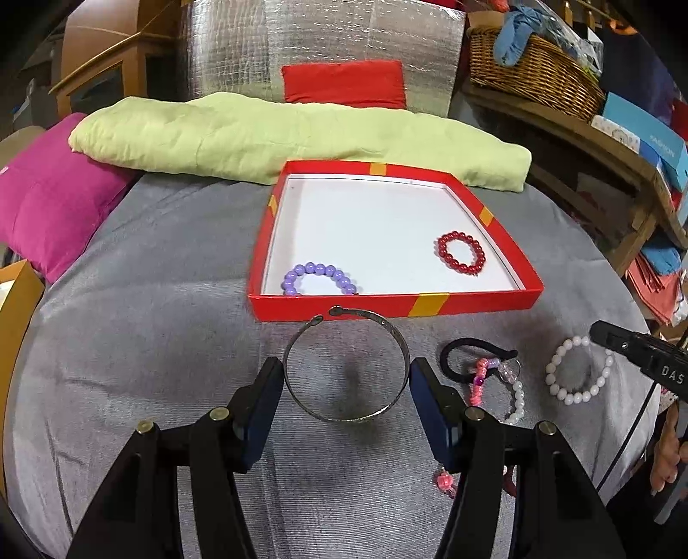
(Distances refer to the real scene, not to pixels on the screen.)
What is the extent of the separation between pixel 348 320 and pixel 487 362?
0.110 metres

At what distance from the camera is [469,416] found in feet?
0.240

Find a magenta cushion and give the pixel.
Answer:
(51, 207)

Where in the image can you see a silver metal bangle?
(344, 416)

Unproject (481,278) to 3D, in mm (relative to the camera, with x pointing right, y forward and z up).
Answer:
(140, 242, 17)

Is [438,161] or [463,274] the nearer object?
[463,274]

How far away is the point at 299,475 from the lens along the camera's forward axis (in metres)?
0.126

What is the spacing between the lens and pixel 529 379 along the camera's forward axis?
0.170 meters

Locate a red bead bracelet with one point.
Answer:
(461, 253)

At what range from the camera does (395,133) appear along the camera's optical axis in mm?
408

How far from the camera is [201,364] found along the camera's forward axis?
0.168 meters

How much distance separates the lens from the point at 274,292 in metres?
0.216

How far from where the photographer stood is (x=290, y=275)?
0.223 m

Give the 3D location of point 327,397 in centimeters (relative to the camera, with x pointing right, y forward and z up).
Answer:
(-1.0, 16.1, -6.6)

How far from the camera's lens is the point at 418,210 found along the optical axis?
1.055 feet

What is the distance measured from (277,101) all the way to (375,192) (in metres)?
0.706

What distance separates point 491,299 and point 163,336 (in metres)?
0.277

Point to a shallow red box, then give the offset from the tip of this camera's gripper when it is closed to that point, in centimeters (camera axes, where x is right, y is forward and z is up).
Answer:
(429, 301), offset (6.6, 6.4, 3.0)

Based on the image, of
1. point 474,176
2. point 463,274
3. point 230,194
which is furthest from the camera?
point 474,176

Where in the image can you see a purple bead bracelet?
[318,277]

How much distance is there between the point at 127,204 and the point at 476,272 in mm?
509

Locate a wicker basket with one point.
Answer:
(532, 74)

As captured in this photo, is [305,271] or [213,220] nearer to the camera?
[305,271]
